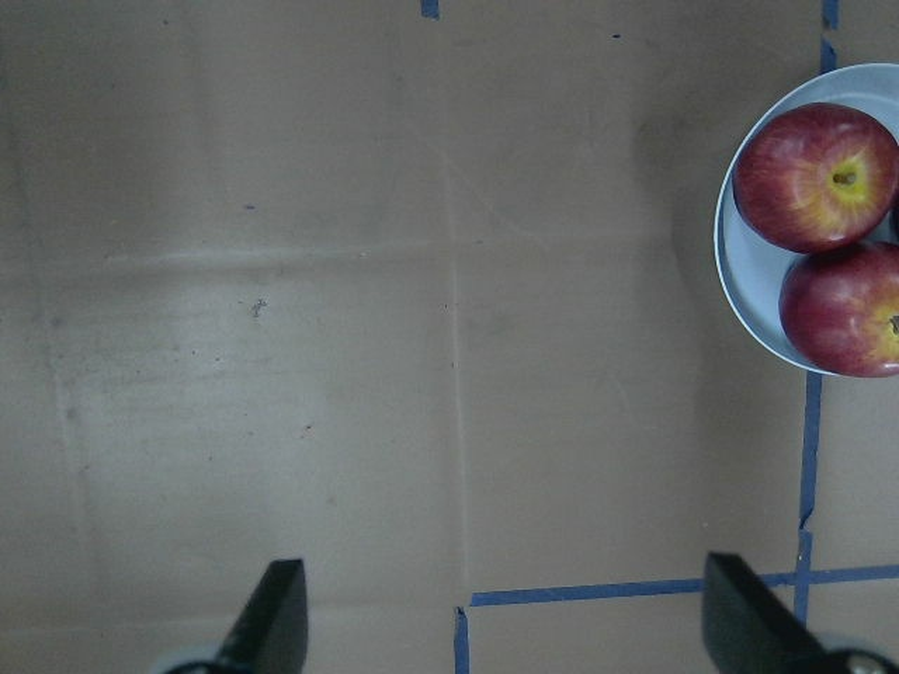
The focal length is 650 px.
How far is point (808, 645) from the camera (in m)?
0.11
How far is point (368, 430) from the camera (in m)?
0.42
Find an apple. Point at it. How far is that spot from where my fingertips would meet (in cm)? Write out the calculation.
Where the fingertips would meet: at (500, 573), depth ≈ 16.0 cm
Apple: at (816, 176), depth ≈ 32.9 cm
Forward = object depth - fingertip depth = 32.9 - 16.0 = 16.9 cm
Right of the fingertips ≈ 17.3 cm
Down from the fingertips ≈ -14.0 cm
Total distance = sqrt(forward^2 + right^2 + down^2) = sqrt(16.9^2 + 17.3^2 + (-14.0)^2) = 27.9 cm
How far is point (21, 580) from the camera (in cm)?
43.3
